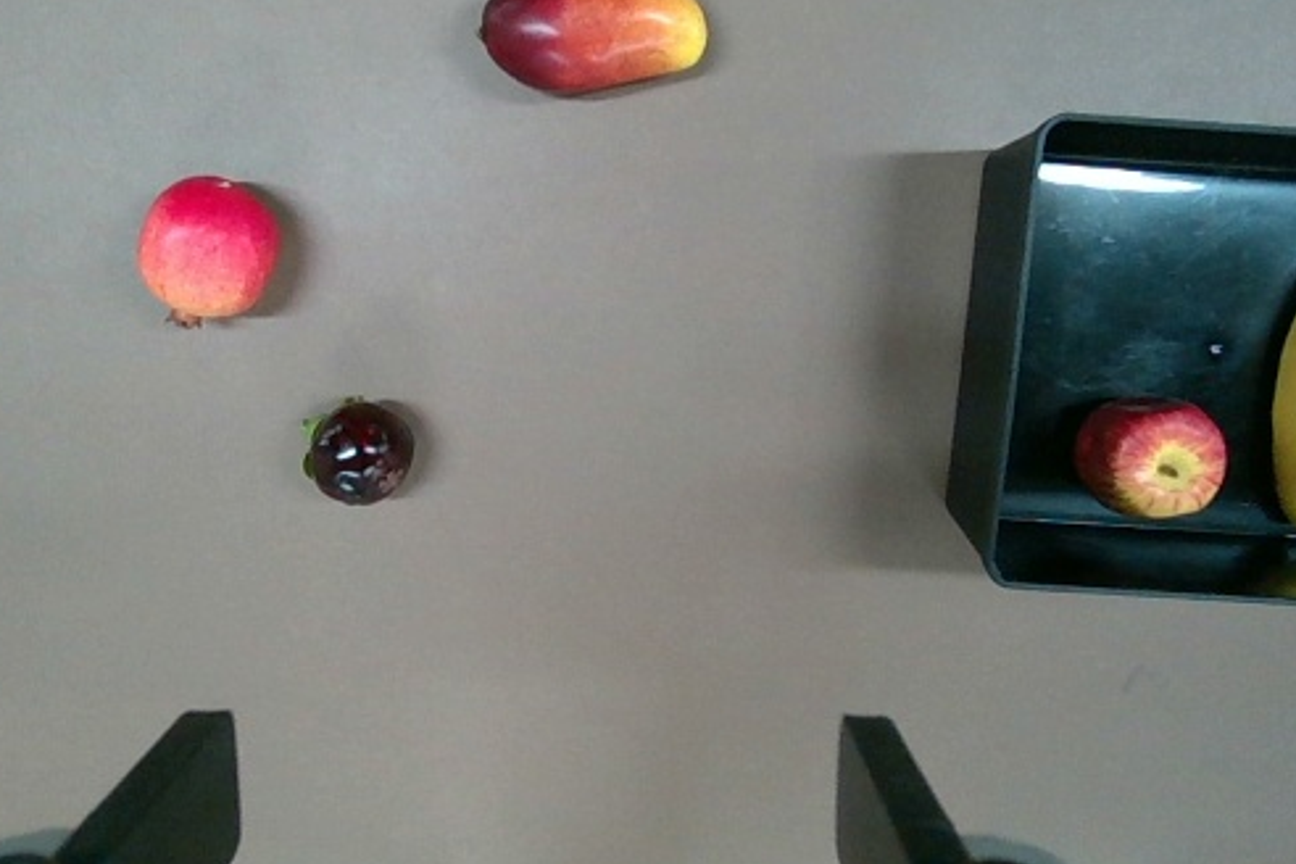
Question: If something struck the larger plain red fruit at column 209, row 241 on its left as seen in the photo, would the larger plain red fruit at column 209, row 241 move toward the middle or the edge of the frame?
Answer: the middle

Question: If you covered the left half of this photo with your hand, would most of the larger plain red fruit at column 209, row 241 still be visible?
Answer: no

